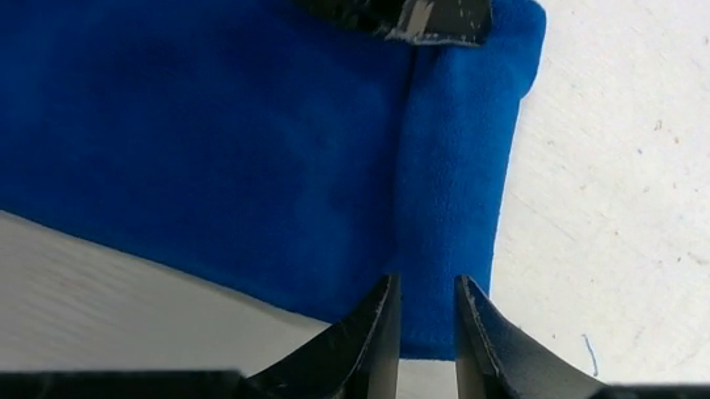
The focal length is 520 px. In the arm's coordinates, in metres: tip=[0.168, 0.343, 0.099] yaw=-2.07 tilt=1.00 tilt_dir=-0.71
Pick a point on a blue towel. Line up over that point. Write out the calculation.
Blue towel: at (193, 126)
Where the gripper would land: (365, 283)
Offset right in the image ≈ -0.072 m
Offset up in the image ≈ 0.062 m
Image right, in the arm's axes = (cos(yaw), sin(yaw)) = (cos(-2.07), sin(-2.07)) = (-0.479, -0.878)
Image up, in the arm's axes = (-sin(yaw), cos(yaw)) = (0.878, -0.479)
Move = offset right × image right + offset up × image up = -0.072 × (-0.479, -0.878) + 0.062 × (0.878, -0.479) = (0.089, 0.034) m
New position = tip + move = (0.168, 0.343) + (0.089, 0.034) = (0.257, 0.377) m
Length of the move = √(0.089² + 0.034²) = 0.095 m
Already lined up (within 0.02 m)? 0.095 ≥ 0.02, so no
